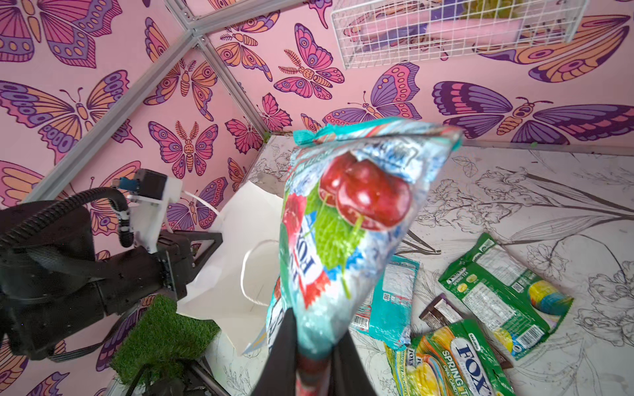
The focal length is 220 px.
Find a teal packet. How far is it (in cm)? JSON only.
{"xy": [381, 318], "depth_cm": 42.9}
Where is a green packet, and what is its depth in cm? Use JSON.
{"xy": [513, 301], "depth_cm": 37.1}
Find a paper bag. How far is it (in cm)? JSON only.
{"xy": [247, 221], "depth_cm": 37.9}
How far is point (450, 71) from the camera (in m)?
0.485
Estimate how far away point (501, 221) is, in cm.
46.4
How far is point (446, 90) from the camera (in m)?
0.520
